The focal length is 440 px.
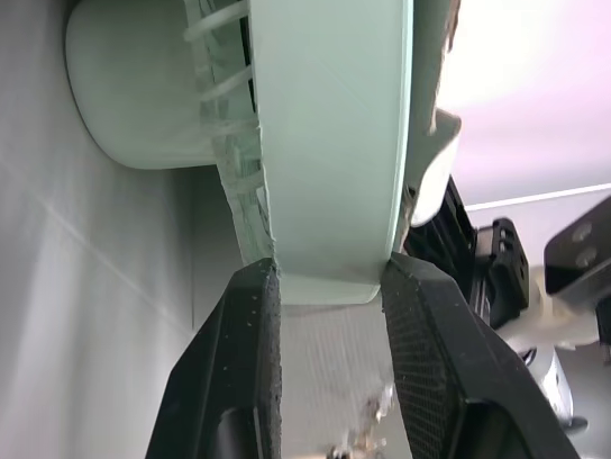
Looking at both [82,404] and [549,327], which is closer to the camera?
[82,404]

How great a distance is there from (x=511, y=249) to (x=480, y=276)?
0.063 ft

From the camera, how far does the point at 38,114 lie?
0.101m

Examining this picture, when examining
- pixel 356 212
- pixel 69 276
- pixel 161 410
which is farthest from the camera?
pixel 69 276

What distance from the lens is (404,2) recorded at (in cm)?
6.5

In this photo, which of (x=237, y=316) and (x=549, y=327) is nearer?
(x=237, y=316)

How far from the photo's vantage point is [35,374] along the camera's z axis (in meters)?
0.089

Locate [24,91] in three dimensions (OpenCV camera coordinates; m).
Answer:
(-0.061, -0.030, 0.097)

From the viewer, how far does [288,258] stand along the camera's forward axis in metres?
0.091

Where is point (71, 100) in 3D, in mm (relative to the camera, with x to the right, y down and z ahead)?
(-60, -33, 114)

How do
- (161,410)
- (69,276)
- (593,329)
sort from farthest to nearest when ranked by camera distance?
(593,329) → (69,276) → (161,410)

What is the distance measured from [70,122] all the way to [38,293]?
0.045 meters

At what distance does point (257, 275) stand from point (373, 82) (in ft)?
0.122

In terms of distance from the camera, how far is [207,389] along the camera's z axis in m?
0.061

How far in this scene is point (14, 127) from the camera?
0.093 m

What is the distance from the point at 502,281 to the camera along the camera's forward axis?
0.183 meters

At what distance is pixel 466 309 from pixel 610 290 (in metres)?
0.120

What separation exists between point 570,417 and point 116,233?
21.0 centimetres

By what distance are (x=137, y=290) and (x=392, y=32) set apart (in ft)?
0.357

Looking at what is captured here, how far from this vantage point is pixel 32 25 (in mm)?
101

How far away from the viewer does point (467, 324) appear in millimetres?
66

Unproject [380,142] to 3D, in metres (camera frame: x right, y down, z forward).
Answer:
(0.012, -0.014, 0.074)
